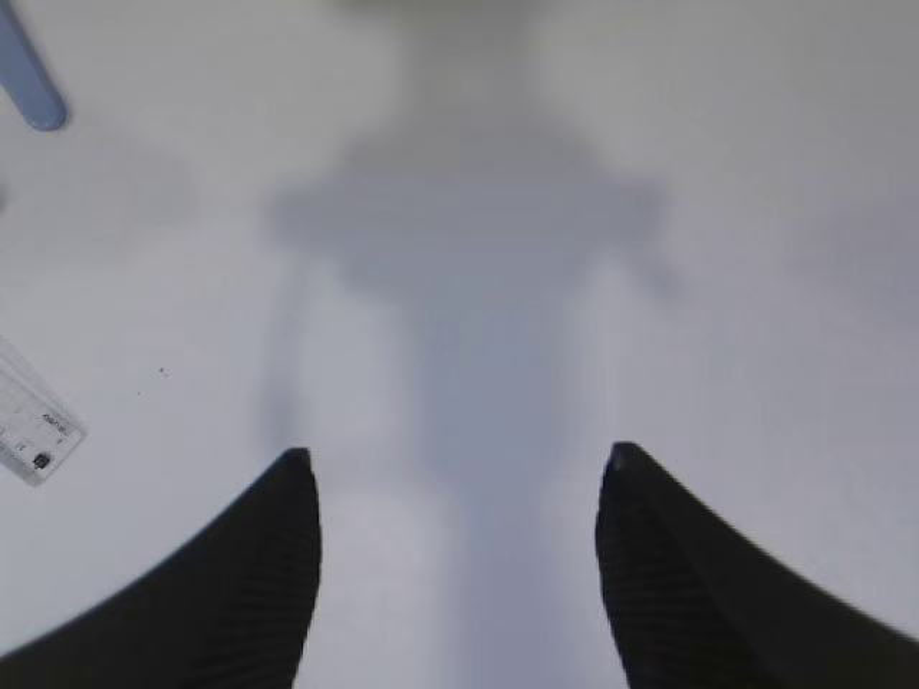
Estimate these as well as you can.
**If the photo were rotated a quarter turn counterclockwise, would the blue scissors at (26, 82) end up nearer the bottom or top?**
bottom

**Tapping the blue scissors at (26, 82) on its right edge sends it which way, toward the centre or away from the centre of the image?**
away from the centre

**When handing tools across in bottom-to-top image order, which of the blue scissors at (26, 82) or the ruler at (39, 434) passes over first?**
the ruler

**If one arm comes in from the left edge of the photo and another from the right, which arm is nearer to the ruler at (39, 434), right or left?**
left

